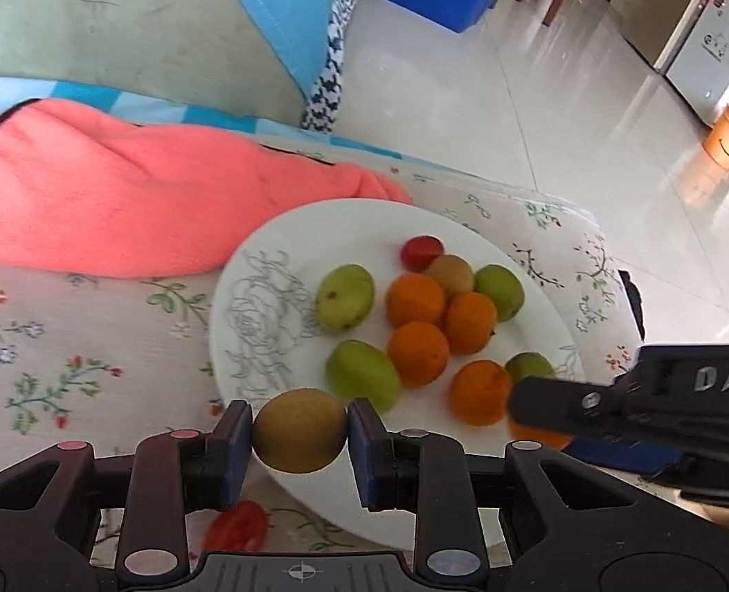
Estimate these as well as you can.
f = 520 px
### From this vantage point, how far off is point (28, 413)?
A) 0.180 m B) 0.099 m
A) 0.180 m

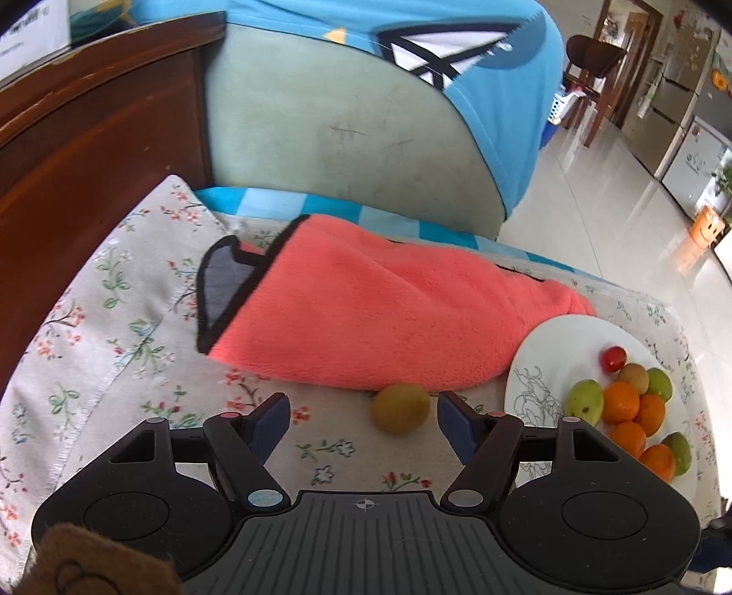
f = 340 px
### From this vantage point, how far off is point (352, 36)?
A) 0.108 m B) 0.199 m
B) 0.199 m

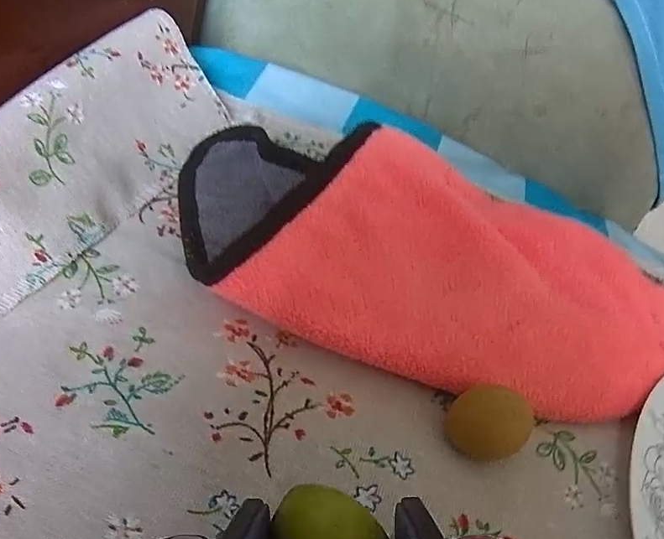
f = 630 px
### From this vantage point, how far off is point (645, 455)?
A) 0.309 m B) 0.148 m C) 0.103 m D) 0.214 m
D) 0.214 m

